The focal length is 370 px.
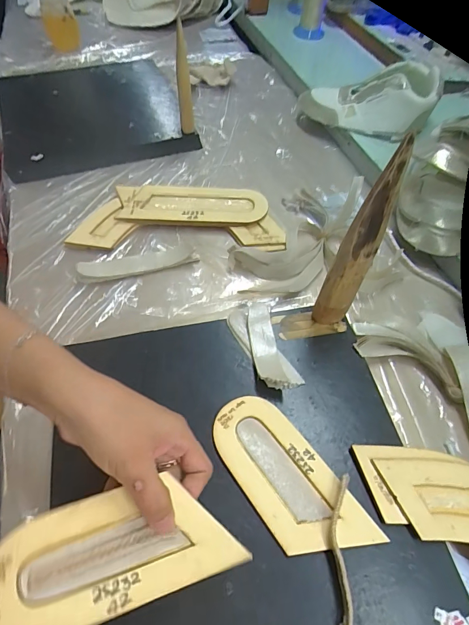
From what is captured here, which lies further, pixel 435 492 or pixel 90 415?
pixel 435 492

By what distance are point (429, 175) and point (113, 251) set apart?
1.447ft

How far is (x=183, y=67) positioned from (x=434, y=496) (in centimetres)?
64.6

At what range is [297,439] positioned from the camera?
333 millimetres

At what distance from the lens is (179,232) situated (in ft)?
1.65

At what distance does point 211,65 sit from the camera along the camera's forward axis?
0.77 m

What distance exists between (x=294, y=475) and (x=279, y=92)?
70.7cm

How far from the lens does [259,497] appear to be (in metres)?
0.30

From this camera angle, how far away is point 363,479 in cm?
31.8

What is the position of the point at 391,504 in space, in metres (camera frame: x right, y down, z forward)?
(0.128, 0.156, 0.303)

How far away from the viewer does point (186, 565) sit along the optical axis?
24.5 centimetres

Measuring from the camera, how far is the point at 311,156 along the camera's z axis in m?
0.62

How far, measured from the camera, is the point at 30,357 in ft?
0.82

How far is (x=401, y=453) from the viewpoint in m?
0.32

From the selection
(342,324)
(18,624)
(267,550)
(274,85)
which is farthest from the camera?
(274,85)

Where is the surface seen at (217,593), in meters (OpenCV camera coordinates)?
(-0.013, 0.204, 0.270)

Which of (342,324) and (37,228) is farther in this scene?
(37,228)

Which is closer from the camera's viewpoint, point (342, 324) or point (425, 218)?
point (342, 324)

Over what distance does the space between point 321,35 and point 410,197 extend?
58.7cm

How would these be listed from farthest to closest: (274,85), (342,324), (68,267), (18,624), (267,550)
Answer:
(274,85)
(68,267)
(342,324)
(267,550)
(18,624)

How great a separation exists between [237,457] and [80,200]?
42.4 centimetres

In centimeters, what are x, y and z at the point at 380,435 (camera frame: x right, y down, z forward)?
(13.4, 11.2, 34.0)

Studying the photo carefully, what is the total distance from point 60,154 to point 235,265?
1.121ft
